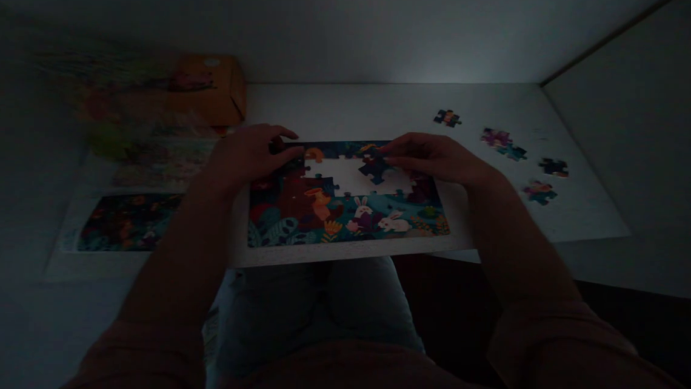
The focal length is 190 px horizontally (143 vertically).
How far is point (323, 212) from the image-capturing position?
29.0 cm

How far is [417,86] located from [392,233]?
405 mm

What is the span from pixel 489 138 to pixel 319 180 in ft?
1.138

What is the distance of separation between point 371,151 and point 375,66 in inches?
10.40

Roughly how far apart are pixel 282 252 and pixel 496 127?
19.80 inches

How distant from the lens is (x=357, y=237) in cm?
28.6

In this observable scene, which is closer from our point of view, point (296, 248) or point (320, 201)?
point (296, 248)

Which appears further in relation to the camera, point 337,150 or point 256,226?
point 337,150

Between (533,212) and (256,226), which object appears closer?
(256,226)

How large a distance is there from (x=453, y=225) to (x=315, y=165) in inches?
10.21

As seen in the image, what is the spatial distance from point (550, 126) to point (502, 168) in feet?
0.603

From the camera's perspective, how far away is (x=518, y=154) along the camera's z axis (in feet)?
1.254

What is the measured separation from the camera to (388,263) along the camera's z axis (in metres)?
0.435

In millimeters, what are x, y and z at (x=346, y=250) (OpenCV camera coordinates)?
(1, 111, 280)

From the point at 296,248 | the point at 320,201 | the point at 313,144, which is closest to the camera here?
the point at 296,248

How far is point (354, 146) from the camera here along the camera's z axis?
34.3 cm

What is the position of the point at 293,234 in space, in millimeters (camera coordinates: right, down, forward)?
(-78, 78, 273)

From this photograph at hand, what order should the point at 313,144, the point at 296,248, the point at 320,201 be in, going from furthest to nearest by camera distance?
1. the point at 313,144
2. the point at 320,201
3. the point at 296,248

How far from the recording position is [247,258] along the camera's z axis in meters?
0.255

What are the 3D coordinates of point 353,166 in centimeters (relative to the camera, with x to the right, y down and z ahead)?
(1.3, -6.5, 32.9)

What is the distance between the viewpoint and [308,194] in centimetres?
29.8

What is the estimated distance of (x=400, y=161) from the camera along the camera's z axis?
287 mm

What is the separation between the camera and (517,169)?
14.65 inches
